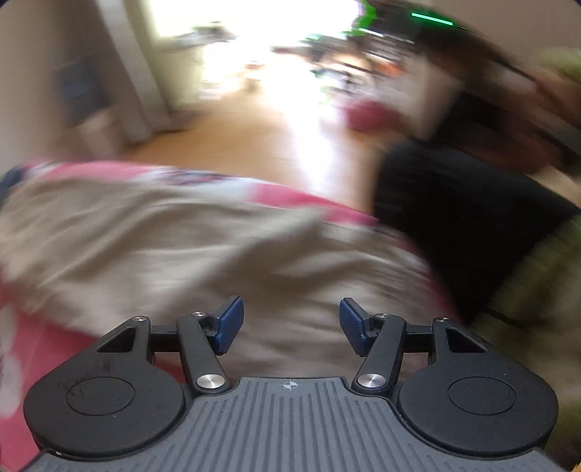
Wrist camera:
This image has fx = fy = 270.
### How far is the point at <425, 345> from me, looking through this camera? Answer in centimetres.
It's roughly 8.9 cm from the lens.

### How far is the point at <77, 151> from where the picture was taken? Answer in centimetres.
Approximately 129.0 cm.

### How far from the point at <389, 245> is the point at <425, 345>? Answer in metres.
0.176 m

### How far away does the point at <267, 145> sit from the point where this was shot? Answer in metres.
The camera is 1.286 m from the point at <267, 145>.

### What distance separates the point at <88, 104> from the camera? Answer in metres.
That's 1.102 m.

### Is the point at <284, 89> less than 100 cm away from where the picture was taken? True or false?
false

